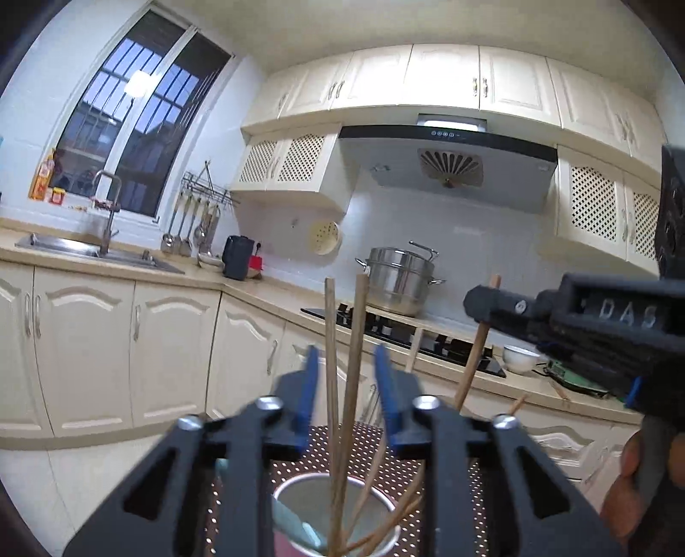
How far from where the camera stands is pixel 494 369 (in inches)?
28.72

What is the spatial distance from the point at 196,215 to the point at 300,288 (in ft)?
2.644

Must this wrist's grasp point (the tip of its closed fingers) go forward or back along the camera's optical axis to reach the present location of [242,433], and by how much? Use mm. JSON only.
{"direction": "back", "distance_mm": 66}

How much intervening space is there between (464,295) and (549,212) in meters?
0.573

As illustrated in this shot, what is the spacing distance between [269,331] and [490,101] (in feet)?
4.293

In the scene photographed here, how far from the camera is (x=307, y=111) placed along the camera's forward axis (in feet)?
3.915

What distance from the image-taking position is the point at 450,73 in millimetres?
848

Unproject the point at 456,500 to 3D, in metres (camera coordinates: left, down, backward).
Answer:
(-0.025, 0.049, -0.041)

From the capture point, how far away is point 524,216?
1.050 meters

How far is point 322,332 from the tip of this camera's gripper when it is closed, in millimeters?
725

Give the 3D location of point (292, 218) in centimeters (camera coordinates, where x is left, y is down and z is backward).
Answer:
(34.2, -45.0, -167.6)

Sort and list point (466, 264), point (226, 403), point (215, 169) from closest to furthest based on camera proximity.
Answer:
point (226, 403) < point (466, 264) < point (215, 169)

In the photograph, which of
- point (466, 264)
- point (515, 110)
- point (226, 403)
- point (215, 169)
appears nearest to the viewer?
point (515, 110)

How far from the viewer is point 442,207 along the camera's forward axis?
125.9 centimetres

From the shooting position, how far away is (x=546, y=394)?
20.98 inches

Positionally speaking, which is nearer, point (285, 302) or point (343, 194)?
point (285, 302)

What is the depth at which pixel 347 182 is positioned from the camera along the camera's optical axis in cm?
141.7

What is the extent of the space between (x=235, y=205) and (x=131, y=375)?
1.283m

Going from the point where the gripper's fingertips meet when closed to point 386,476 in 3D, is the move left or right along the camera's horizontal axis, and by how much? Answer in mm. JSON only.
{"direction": "right", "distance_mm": 58}

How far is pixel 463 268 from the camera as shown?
1188mm

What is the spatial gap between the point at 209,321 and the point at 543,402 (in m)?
1.289

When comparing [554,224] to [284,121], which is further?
[284,121]

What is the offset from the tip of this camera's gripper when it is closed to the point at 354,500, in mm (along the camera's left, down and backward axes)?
(-7, 117, -11)

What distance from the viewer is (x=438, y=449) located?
0.058 metres

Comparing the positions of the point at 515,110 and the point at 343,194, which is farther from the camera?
the point at 343,194

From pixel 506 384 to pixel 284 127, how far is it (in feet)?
5.505

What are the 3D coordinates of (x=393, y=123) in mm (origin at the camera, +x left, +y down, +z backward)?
(-238, -801, -1100)
